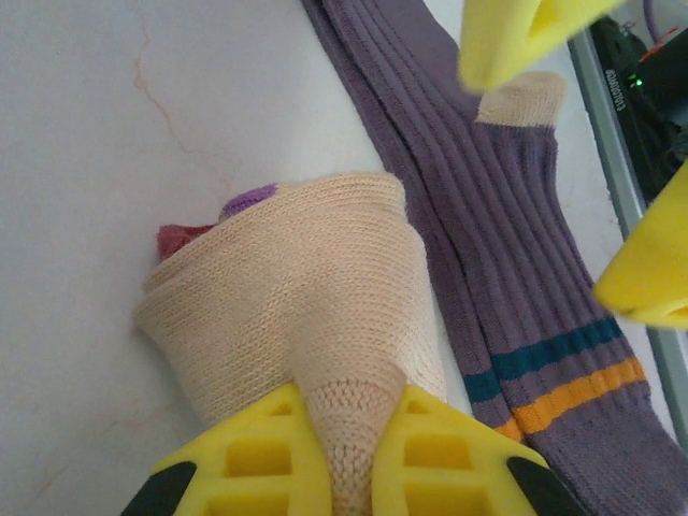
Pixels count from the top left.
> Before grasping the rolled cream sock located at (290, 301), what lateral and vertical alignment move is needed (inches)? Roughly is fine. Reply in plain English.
1 inch to the left and 1 inch up to line up with the rolled cream sock located at (290, 301).
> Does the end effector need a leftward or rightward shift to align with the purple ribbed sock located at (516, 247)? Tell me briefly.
Right.
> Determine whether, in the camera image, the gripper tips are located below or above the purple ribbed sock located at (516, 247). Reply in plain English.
In the camera image, the gripper tips are below the purple ribbed sock located at (516, 247).
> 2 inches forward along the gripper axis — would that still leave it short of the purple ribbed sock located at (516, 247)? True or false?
true
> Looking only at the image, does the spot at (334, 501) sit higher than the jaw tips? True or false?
False.
